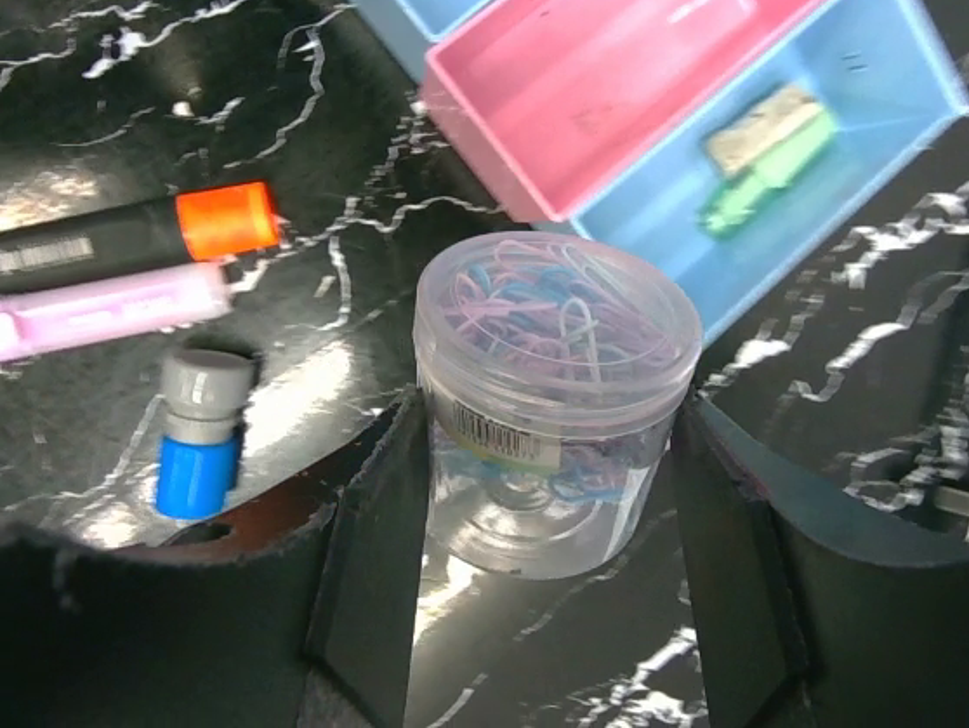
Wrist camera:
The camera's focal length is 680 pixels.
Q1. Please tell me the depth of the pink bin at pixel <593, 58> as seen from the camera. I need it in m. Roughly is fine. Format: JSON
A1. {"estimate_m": 0.32}

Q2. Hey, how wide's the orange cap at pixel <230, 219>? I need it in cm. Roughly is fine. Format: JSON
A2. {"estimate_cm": 3}

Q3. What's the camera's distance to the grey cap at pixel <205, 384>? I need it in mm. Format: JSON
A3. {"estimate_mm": 260}

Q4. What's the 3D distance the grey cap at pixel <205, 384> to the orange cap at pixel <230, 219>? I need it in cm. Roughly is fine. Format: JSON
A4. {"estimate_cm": 7}

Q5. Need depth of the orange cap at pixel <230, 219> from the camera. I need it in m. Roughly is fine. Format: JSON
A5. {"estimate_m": 0.27}

